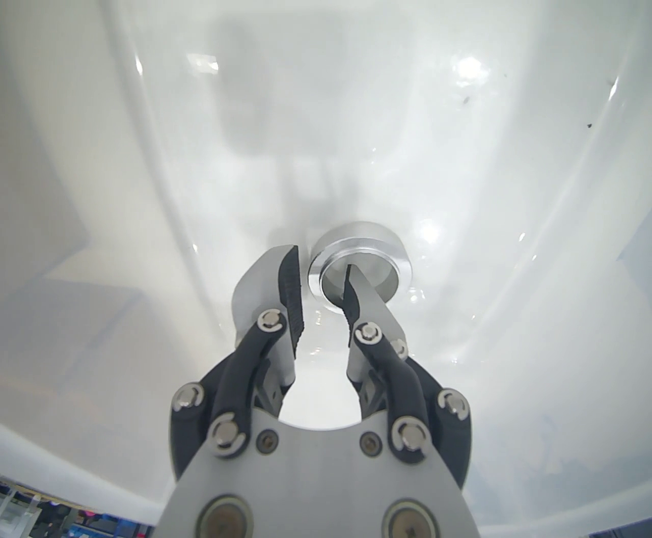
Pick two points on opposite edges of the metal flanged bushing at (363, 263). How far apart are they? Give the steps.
Physical size ≈ 4.7 cm
Edges: (308, 276), (406, 254)
Size in pixels = √((406 - 308)² + (276 - 254)²) = 100 px
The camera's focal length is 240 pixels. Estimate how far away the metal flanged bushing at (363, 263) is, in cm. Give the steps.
Distance = focal length × physical size / size in pixels = 240 × 4.7 / 100 = 11.3 cm
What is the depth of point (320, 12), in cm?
6.9
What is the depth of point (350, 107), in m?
0.084
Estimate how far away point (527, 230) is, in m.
0.107
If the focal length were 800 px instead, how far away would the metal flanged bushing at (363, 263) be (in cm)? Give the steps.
Distance = focal length × physical size / size in pixels = 800 × 4.7 / 100 = 37.6 cm
